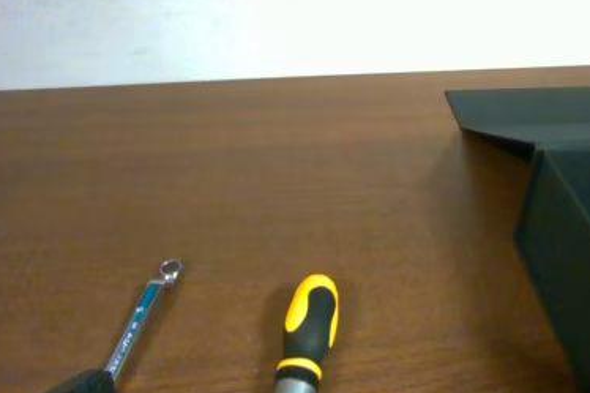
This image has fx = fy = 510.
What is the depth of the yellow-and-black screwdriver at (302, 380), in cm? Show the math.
True size ≈ 2.2 cm
Opposite edges: (277, 375), (317, 383)
Size in the image = √((317 − 277)² + (383 − 375)²) = 41 px
Distance = focal length × true size ÷ size in the image = 510 × 2.2 ÷ 41 = 27.4 cm
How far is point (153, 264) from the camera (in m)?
0.359
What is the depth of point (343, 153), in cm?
47.0
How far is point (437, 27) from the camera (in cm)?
57.8
